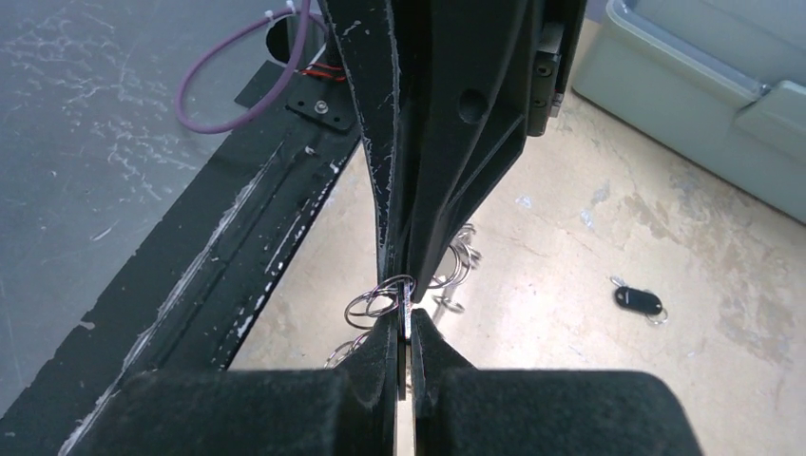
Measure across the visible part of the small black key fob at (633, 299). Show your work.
Actual size ≈ 5.0 cm
Edges: (615, 294), (663, 308)
Apparent size = sqrt((663 - 615)^2 + (308 - 294)^2) = 50 px
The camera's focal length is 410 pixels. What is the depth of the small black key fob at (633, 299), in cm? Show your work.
Distance = focal length * actual size / apparent size = 410 * 5.0 / 50 = 41.0 cm
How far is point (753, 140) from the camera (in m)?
0.424
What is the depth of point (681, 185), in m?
0.477
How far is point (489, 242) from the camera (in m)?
0.403
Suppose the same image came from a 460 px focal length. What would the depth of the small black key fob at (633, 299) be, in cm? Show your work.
Distance = focal length * actual size / apparent size = 460 * 5.0 / 50 = 46.0 cm
